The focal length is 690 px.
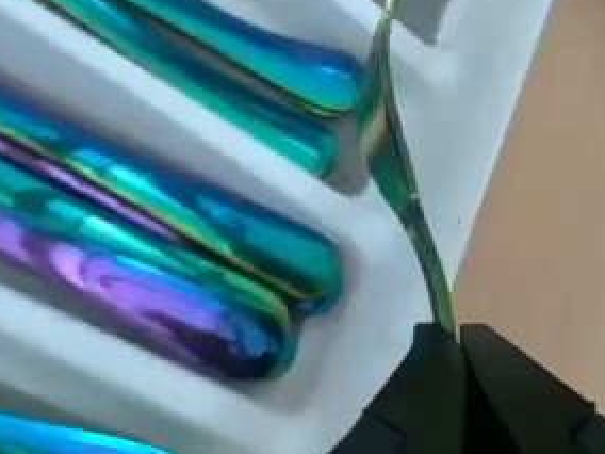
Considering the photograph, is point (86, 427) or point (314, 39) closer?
point (86, 427)

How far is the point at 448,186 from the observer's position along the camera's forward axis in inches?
7.22

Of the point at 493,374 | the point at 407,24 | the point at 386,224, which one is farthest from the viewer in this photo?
the point at 407,24

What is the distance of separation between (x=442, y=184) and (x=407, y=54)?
0.187 ft

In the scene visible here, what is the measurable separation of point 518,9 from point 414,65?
0.121 feet

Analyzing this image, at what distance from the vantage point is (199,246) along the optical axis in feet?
0.601

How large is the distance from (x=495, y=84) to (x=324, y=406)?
10.0 cm

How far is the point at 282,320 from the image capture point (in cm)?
18.2

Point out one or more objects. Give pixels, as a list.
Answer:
- thin utensil (401,169)

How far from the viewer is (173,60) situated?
0.202 metres

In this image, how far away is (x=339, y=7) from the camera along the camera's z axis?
0.697 feet

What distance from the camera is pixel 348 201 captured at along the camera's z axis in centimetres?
19.8

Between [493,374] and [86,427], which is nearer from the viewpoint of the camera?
[493,374]

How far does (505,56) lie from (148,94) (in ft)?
0.329

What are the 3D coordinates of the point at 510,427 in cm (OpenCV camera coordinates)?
(2.1, 2.1, 6.8)

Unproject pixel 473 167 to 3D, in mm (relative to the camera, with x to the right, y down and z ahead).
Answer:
(45, -16, 177)

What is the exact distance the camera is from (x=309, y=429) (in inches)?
6.70

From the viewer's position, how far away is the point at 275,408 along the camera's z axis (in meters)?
0.173
